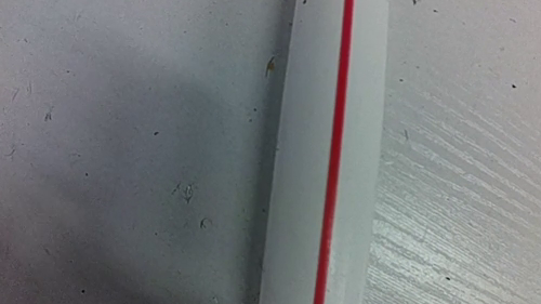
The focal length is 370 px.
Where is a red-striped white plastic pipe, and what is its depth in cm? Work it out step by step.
Pixel: (329, 137)
Endpoints: (275, 167), (375, 179)
Size in the image = √((375 - 275)² + (179 - 167)²) = 101 px
Actual size ≈ 2.6 cm
Depth = focal length · actual size / size in the image = 370 · 2.6 / 101 = 9.5 cm
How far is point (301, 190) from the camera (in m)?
0.091
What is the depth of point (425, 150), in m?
0.102
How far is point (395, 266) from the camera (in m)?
0.099
